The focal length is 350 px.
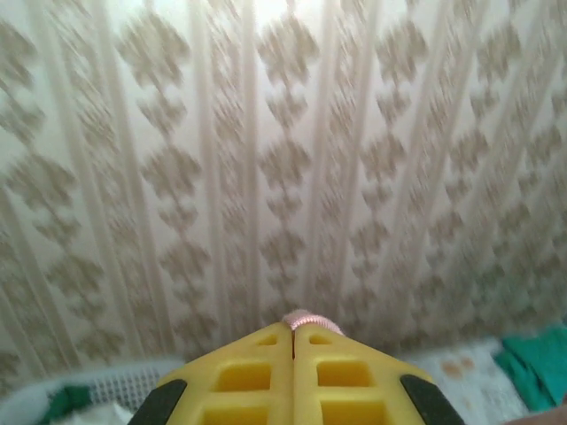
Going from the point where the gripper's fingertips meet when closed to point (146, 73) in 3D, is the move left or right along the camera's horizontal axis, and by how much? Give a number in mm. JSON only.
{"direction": "left", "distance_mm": 149}

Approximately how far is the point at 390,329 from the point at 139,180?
1.760ft

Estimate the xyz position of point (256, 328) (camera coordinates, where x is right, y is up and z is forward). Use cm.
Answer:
(-5.1, -19.7, 58.6)

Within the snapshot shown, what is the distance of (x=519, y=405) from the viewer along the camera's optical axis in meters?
0.620

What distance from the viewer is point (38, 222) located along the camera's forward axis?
40.8cm

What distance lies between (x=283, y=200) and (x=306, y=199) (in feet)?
0.110

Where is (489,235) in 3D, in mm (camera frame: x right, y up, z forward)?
(366, -41, 617)

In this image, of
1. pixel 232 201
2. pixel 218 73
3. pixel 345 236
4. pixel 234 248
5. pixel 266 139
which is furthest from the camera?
pixel 345 236

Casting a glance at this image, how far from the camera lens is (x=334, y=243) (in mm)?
536

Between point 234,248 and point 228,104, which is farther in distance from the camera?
point 234,248

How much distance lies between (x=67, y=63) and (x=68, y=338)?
0.384 meters

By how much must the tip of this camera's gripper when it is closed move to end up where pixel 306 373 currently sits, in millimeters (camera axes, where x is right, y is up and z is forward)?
(2, 4, -29)

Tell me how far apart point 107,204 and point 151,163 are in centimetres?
7.8

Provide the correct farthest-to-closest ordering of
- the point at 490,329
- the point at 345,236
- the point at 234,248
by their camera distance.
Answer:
the point at 490,329
the point at 345,236
the point at 234,248

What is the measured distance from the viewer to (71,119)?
363mm

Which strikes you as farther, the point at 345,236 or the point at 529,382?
the point at 529,382

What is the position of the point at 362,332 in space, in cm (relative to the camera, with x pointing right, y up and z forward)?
(14.6, -22.9, 65.9)

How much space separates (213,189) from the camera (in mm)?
444

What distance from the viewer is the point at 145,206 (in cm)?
43.2

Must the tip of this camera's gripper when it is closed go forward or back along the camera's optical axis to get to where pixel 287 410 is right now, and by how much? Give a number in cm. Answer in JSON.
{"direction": "back", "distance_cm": 3.9}

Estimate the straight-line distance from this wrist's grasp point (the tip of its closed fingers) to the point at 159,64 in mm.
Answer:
353

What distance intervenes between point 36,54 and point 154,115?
116 mm

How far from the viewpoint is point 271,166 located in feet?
1.469

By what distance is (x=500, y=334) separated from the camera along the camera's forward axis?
2.513 ft

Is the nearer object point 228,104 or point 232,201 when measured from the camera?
point 228,104

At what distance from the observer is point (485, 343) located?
0.736m

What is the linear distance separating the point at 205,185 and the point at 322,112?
0.175 meters
